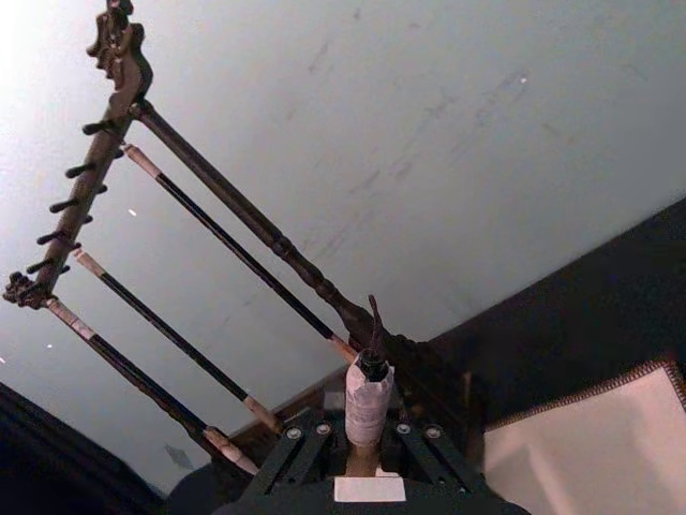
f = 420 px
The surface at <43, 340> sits 0.77 metres from the camera.
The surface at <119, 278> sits 0.60 metres from the camera.
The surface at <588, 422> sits 0.25 metres from the camera.
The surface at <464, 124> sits 0.36 metres from the camera.
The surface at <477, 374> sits 0.37 metres from the camera.
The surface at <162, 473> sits 0.92 metres from the camera.
